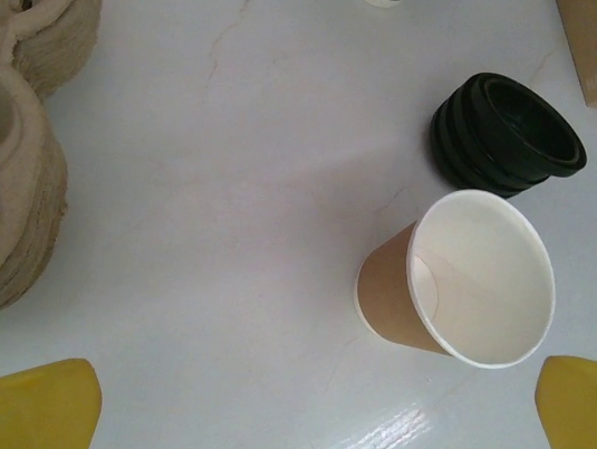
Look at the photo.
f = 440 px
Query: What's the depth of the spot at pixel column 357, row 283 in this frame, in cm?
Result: Its depth is about 28.8 cm.
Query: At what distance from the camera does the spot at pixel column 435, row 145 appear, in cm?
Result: Roughly 31.7 cm.
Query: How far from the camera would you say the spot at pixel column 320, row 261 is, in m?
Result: 0.286 m or so.
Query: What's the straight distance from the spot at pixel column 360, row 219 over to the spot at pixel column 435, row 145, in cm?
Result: Looks like 8.0 cm.
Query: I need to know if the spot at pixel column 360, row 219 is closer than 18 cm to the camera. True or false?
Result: False
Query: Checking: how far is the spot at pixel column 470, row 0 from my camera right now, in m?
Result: About 0.394 m from the camera.
